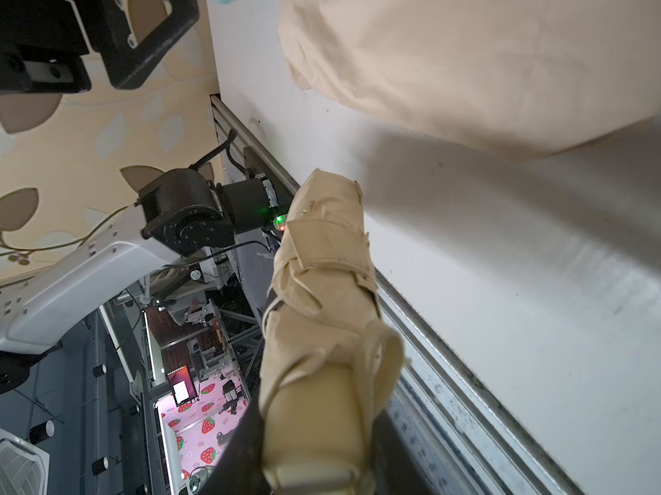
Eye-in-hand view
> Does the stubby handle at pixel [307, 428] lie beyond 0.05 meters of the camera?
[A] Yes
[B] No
A
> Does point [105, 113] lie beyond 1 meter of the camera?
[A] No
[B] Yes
A
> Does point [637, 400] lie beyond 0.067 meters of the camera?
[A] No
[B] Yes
B
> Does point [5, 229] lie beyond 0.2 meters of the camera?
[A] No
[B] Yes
B
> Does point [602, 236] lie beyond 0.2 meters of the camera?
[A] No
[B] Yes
A
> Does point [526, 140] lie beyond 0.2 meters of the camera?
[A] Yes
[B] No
B
